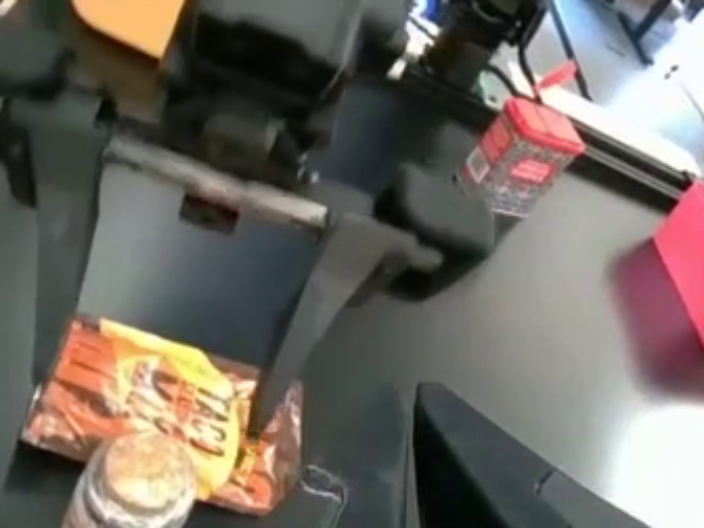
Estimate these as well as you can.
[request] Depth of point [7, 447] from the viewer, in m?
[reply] 0.274 m.
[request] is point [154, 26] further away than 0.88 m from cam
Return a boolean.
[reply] False
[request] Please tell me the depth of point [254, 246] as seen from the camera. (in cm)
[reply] 42.0 cm.
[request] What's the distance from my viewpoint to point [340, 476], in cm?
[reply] 7.2 cm.
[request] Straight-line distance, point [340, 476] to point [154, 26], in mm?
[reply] 467 mm.
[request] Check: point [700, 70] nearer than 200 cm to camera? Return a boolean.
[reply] False
